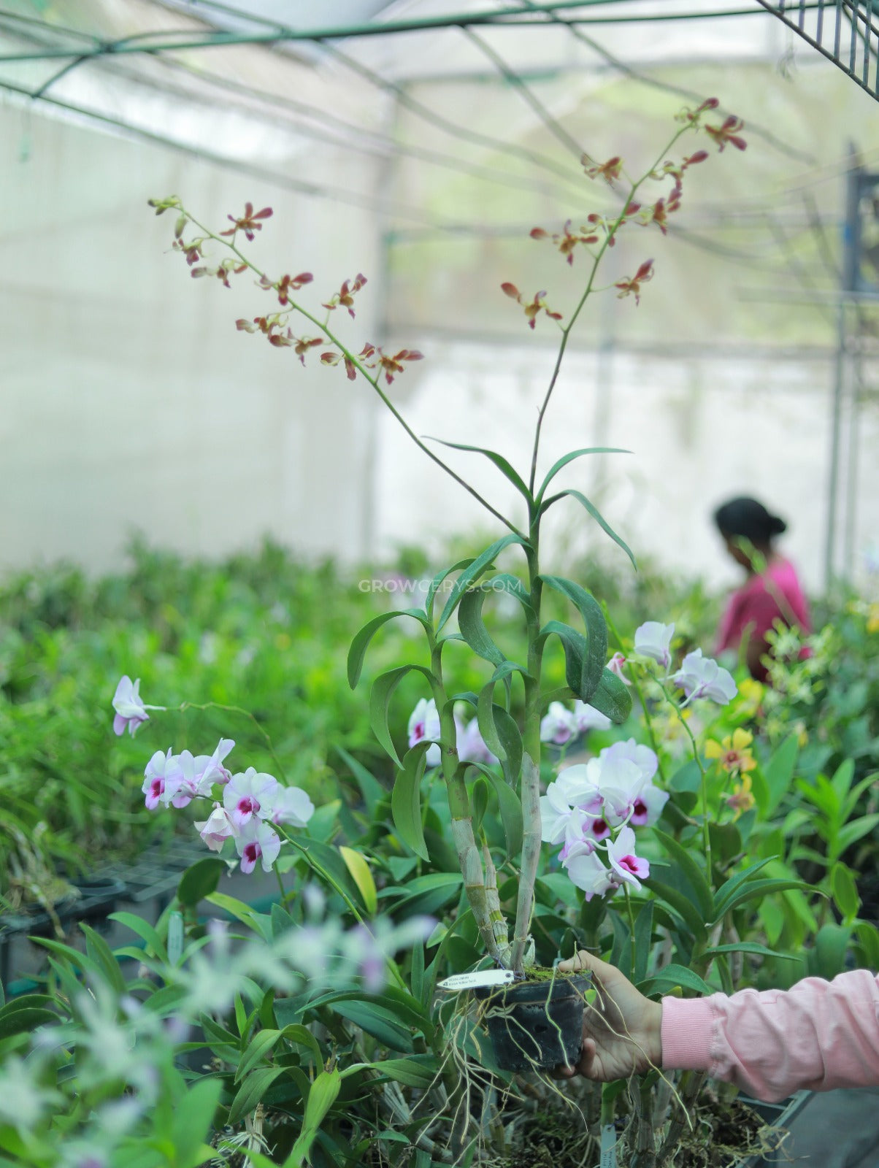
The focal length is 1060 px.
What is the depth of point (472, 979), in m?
0.946
